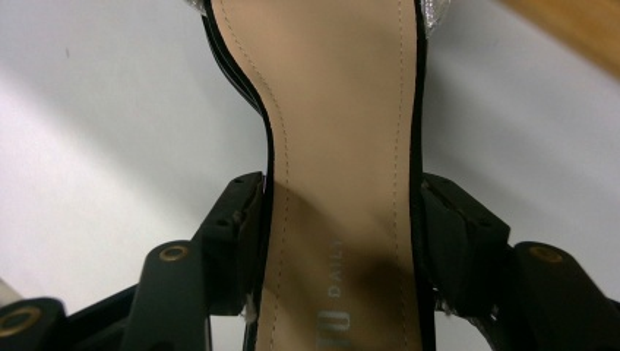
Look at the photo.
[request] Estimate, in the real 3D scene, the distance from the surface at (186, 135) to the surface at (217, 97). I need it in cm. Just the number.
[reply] 2.5
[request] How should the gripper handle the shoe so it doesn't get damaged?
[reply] Hold it gently by its sides, using only enough force to keep it from slipping, so the lining isn't scuffed or bent.
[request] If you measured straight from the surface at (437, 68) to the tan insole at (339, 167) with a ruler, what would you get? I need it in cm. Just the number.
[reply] 9.7
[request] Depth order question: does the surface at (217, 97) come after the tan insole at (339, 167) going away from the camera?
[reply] yes
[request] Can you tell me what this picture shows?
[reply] A close-up of a shoe with a tan, stitched insole between the black jaws of a gripper, above a pale surface.
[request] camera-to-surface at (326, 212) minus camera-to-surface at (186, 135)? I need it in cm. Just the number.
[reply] -8.0
